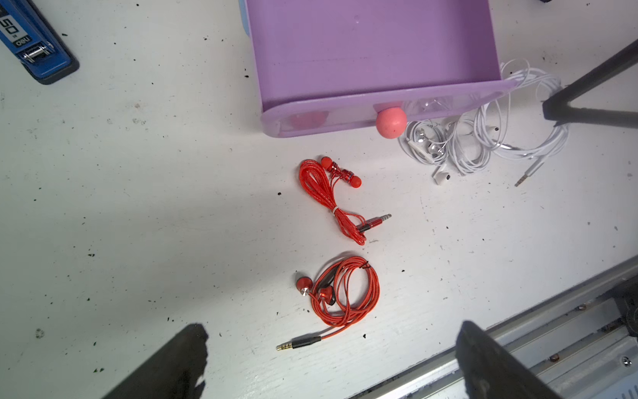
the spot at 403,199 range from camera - 28cm.
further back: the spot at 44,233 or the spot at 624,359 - The spot at 624,359.
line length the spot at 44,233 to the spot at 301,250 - 22cm.
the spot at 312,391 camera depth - 24cm.
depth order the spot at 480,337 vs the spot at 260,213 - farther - The spot at 260,213.
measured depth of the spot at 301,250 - 26cm.
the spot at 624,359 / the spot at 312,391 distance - 36cm.
